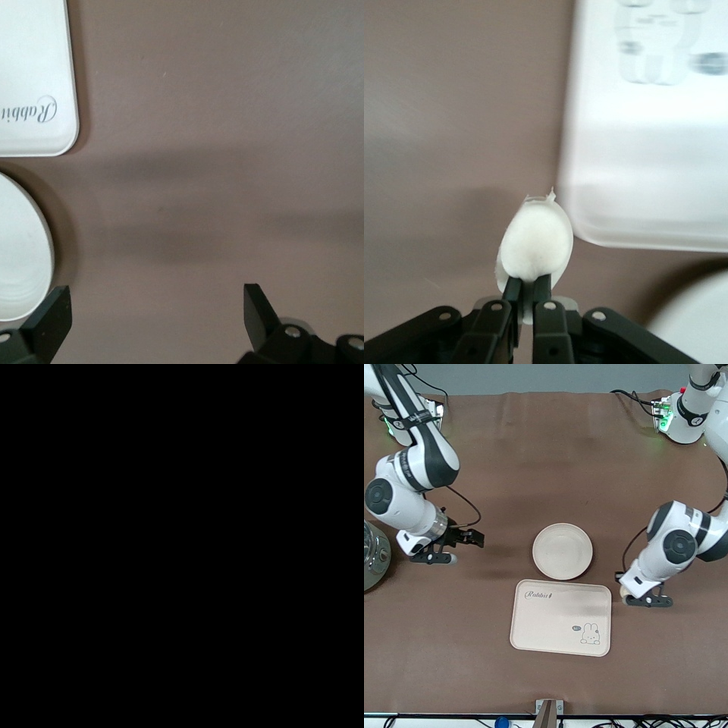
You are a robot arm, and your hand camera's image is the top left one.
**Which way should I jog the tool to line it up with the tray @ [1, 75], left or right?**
Pretty sure it's left.

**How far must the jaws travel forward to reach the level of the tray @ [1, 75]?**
Around 16.5 cm to go.

